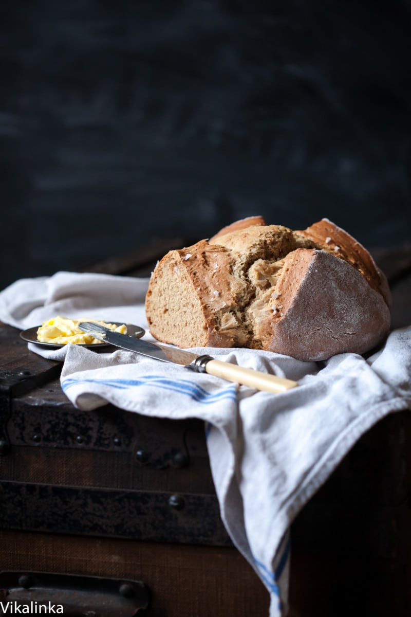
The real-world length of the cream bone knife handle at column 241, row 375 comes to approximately 8.2 cm.
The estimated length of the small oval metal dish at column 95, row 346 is 11.5 cm.
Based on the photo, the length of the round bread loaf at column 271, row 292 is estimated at 20.7 cm.
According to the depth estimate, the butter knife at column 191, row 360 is 73.9 cm from the camera.
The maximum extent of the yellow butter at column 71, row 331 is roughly 8.3 cm.
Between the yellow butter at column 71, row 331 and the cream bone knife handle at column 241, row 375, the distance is 21.7 cm.
